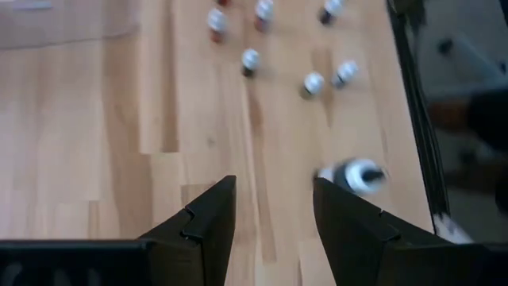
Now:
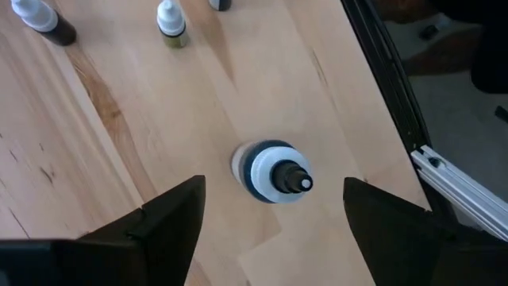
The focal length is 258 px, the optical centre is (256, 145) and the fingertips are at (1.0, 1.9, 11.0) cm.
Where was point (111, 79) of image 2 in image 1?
[264, 104]
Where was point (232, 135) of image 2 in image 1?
[319, 158]
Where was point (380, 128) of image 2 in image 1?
[415, 190]
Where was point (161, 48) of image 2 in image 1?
[296, 96]
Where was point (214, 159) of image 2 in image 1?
[304, 169]
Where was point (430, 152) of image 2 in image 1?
[448, 219]
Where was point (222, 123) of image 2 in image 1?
[315, 150]
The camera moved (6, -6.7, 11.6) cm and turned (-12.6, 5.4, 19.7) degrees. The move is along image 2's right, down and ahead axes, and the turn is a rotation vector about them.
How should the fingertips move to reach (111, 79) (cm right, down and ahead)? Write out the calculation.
In image 1: (264, 104)
Lens distortion: small
With the camera's turn undone = (264, 104) rotated by (12.6, -5.4, -19.7) degrees = (214, 47)
Disparity in x = 214 - 111 = 103 px
Pixels from centre = 214 - 256 = -42 px
Depth = (focal length · move right - pixels from centre · move ahead) / disparity = (258 · 6 - (-42) · 11.6) / 103 = (1548 - (-487.2)) / 103 = 2035.2 / 103 = 19.8 cm
Right of the camera = (x - centre x) · depth / focal length = (111 - 256) · 19.8 / 258 = -11.1 cm
Down from the camera = (y - centre y) · depth / focal length = (79 - 145) · 19.8 / 258 = -5.1 cm
From the fingertips = (right, down, depth) - fingertips = (-11.1, -5.1, 19.8) - (1.0, 1.9, 11.0) = (-12.1, -7.0, 8.8) cm
Between the fingers? no
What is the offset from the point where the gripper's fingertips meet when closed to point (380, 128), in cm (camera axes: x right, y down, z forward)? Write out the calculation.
In image 1: (415, 190)
Lens distortion: small
With the camera's turn undone = (415, 190) rotated by (12.6, -5.4, -19.7) degrees = (381, 83)
Disparity in y = 83 - 128 = -45 px
Pixels from centre = 83 - 145 = -62 px
Depth = (focal length · move down - pixels from centre · move ahead) / disparity = (258 · (-6.7) - (-62) · 11.6) / (-45) = (-1728.6 - (-719.2)) / (-45) = -1009.4 / (-45) = 22.4 cm
Right of the camera = (x - centre x) · depth / focal length = (380 - 256) · 22.4 / 258 = 10.8 cm
Down from the camera = (y - centre y) · depth / focal length = (128 - 145) · 22.4 / 258 = -1.5 cm
From the fingertips = (right, down, depth) - fingertips = (10.8, -1.5, 22.4) - (1.0, 1.9, 11.0) = (9.8, -3.4, 11.4) cm
Between the fingers? no
